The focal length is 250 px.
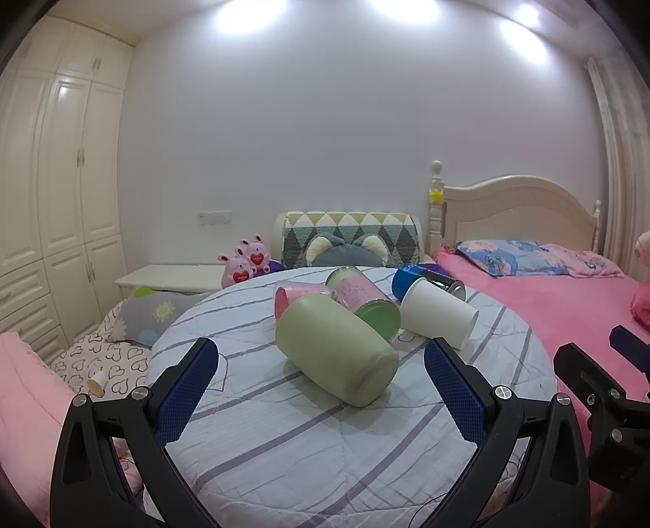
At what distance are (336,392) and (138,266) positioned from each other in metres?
1.979

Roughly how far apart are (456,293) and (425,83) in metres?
1.362

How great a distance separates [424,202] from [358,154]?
1.460ft

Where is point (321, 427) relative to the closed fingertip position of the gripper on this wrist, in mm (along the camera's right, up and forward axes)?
(2, -93, 40)

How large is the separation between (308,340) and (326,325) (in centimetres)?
2.1

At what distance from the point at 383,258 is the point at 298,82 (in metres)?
1.062

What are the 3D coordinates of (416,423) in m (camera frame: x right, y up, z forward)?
(0.080, -0.129, 0.165)

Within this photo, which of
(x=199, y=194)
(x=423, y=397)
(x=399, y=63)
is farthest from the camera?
(x=199, y=194)

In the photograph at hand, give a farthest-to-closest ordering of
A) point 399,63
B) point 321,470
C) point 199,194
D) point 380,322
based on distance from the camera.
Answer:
point 199,194
point 399,63
point 380,322
point 321,470

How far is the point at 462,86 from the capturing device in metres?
1.010

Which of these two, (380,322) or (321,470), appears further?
(380,322)

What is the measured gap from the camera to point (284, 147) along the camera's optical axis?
1249 millimetres

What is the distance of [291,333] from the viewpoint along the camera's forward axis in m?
0.225

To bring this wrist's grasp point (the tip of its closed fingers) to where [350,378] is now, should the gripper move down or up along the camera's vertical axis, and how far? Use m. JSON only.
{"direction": "down", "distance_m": 0.051}

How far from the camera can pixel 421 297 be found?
27.9cm

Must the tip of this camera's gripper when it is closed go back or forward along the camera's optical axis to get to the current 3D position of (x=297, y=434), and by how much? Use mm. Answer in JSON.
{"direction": "forward", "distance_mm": 31}

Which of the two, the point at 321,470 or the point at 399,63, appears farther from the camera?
the point at 399,63

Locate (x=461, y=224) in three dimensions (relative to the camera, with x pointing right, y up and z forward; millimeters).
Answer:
(807, 240, 1247)

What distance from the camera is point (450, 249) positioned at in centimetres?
126.1

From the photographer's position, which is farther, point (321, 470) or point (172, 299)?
point (172, 299)

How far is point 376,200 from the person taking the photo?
1.293 m

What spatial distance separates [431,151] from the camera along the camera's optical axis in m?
1.172

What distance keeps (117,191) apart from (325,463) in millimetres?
2172

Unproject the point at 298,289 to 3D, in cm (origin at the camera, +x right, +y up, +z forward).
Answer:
(-2.6, -2.9, 31.7)

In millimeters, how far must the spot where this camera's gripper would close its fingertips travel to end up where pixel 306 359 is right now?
90

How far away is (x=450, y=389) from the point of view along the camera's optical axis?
8.0cm

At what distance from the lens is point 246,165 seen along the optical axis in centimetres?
129.8
